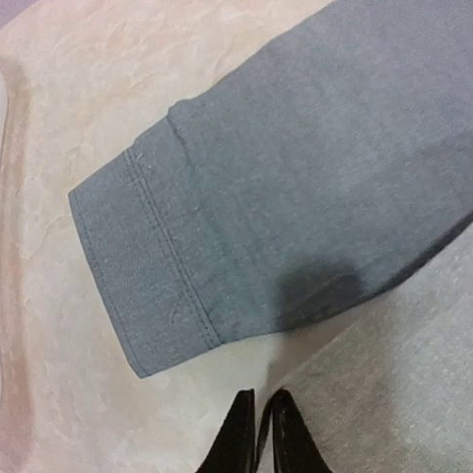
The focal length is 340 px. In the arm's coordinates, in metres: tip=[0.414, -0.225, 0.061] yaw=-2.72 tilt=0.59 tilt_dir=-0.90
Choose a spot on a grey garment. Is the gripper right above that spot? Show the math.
Grey garment: at (288, 192)
Where the gripper would land: (282, 361)
Offset right in the picture ≈ 0.003 m
Offset up in the picture ≈ 0.078 m
Picture right, in the arm's axes = (cos(yaw), sin(yaw)) = (cos(-2.72), sin(-2.72)) = (-0.912, -0.409)
Picture up, in the arm's axes = (-sin(yaw), cos(yaw)) = (0.409, -0.912)
Move = offset right × picture right + offset up × picture up = 0.003 × (-0.912, -0.409) + 0.078 × (0.409, -0.912) = (0.029, -0.072) m
Goal = tip + move = (0.414, -0.225) + (0.029, -0.072) = (0.443, -0.297) m
Length of the move = √(0.029² + (-0.072)²) = 0.078 m
Lined up (within 0.02 m)? 0.078 ≥ 0.02, so no
